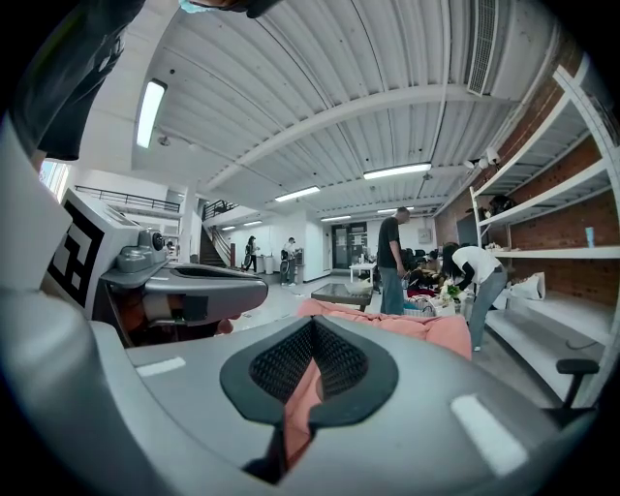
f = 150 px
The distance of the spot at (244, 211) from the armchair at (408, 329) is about 5.37 m.
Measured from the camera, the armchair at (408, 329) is 0.39 m away.
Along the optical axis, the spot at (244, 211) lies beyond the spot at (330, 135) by 2.81 m.
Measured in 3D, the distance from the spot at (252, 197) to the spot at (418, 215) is 5.86 m.
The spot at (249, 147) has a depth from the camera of 2.20 m.
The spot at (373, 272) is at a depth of 3.67 m.
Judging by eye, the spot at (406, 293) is 2.52 m from the camera.
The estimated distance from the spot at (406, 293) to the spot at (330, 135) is 3.16 m.
